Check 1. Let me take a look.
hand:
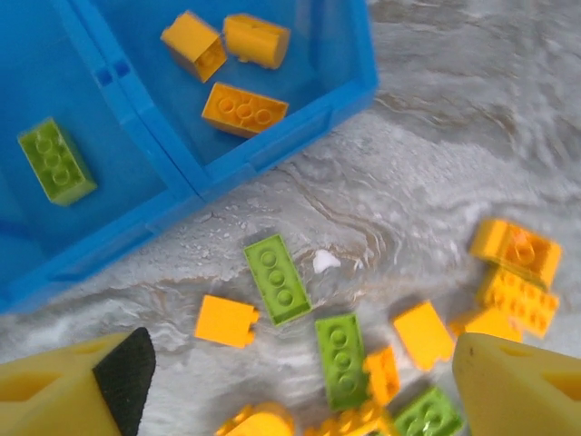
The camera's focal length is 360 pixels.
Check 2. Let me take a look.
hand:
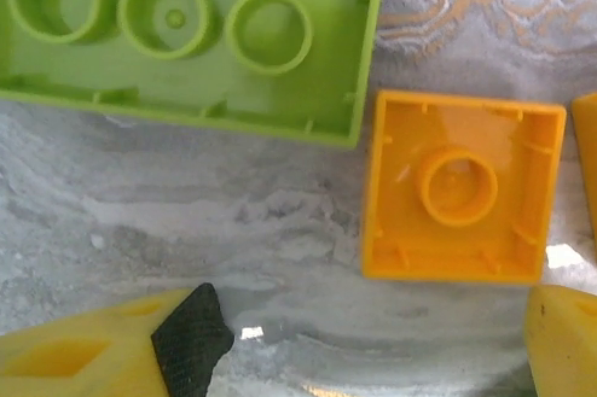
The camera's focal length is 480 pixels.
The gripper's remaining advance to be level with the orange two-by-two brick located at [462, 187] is 8 mm.
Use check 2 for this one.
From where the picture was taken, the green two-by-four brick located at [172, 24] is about 83 mm away.
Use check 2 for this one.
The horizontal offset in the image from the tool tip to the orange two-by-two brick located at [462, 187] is 18 mm right.
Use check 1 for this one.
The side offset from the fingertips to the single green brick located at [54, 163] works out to 199 mm left.
